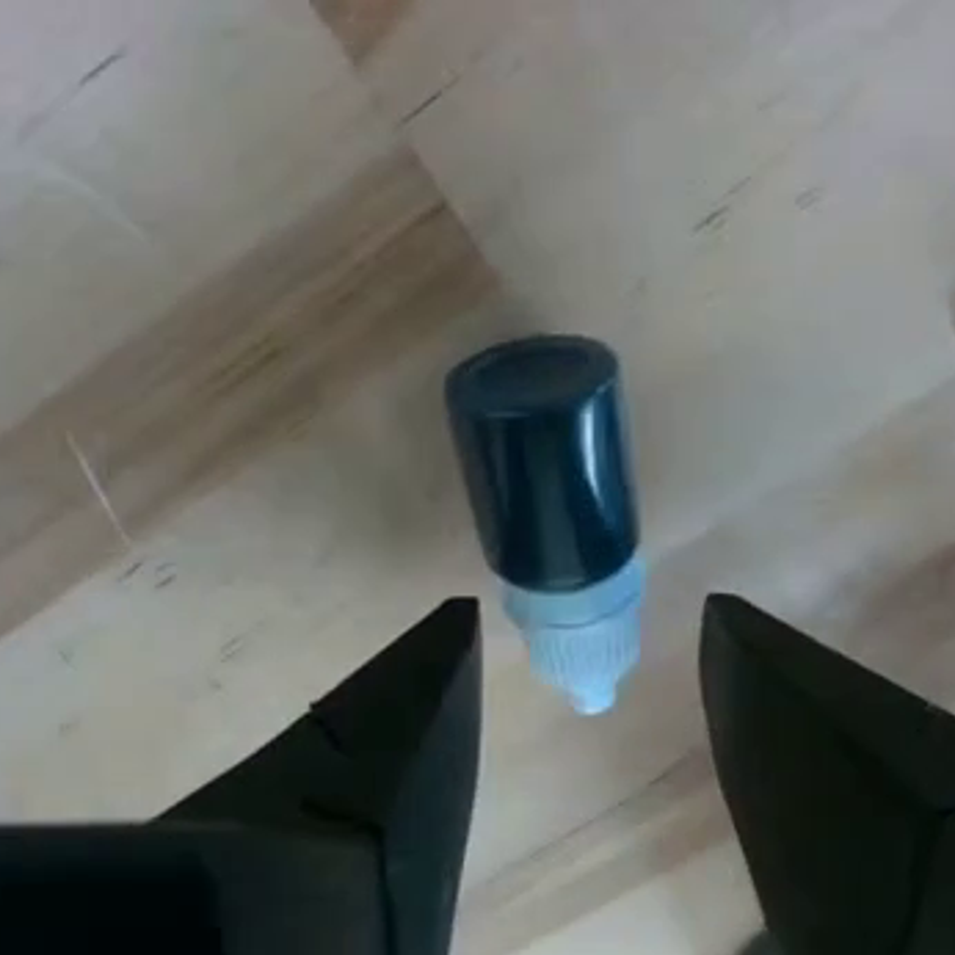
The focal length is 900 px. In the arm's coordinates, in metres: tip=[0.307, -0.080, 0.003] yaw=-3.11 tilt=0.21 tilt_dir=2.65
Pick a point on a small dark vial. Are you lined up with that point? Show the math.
Small dark vial: at (542, 503)
Where the gripper would land: (612, 645)
Error right in the image ≈ -0.009 m
Error up in the image ≈ 0.022 m
Image right, in the arm's axes = (cos(yaw), sin(yaw)) = (cos(-3.11), sin(-3.11)) = (-1.000, -0.032)
Image up, in the arm's axes = (-sin(yaw), cos(yaw)) = (0.032, -1.000)
Move = error right × image right + error up × image up = -0.009 × (-1.000, -0.032) + 0.022 × (0.032, -1.000) = (0.010, -0.022) m
New position = tip + move = (0.307, -0.080) + (0.010, -0.022) = (0.317, -0.102) m
Distance to move = √(0.010² + (-0.022)²) = 0.024 m
Lined up (within 0.02 m)? 0.024 ≥ 0.02, so no
